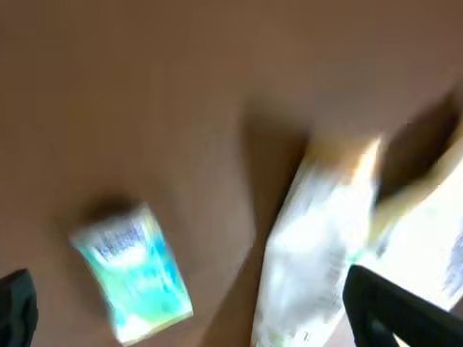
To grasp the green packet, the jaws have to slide left.
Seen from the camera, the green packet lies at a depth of eighteen centimetres.
